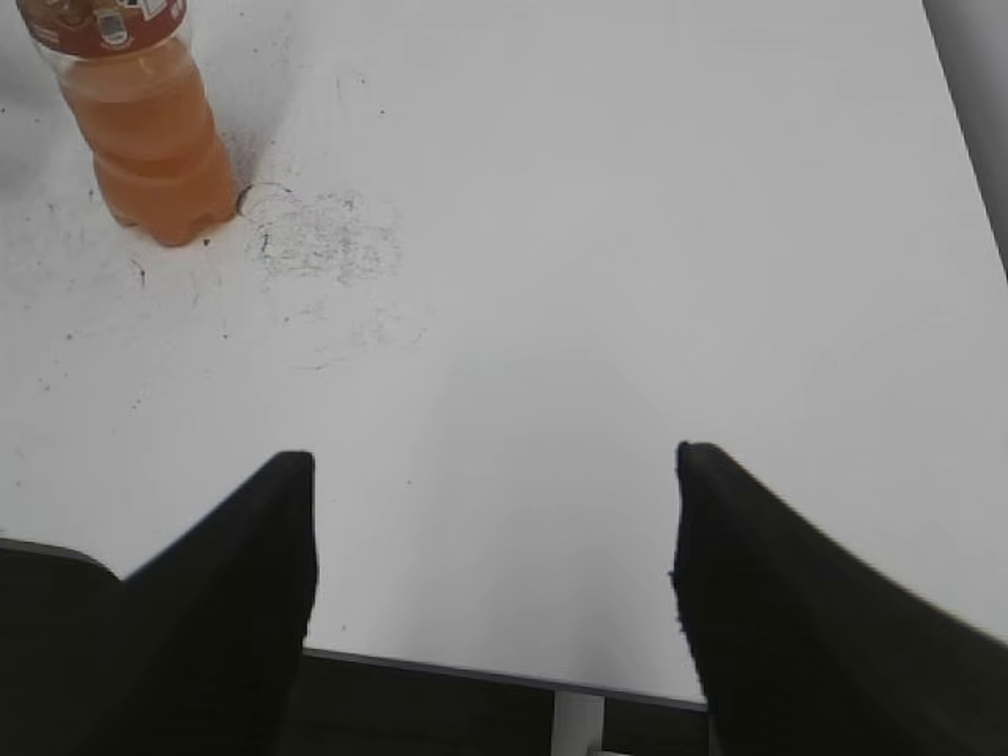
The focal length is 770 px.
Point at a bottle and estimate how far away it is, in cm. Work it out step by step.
Location: (117, 54)
Edges: (82, 130), (200, 78)
Size in the image = √((200 − 82)² + (130 − 78)²) = 129 px
Physical size ≈ 5.1 cm
Distance from the camera = focal length × physical size / size in the image = 770 × 5.1 / 129 = 30.4 cm
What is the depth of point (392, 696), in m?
0.825
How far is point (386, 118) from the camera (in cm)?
44.5
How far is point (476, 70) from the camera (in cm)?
47.3
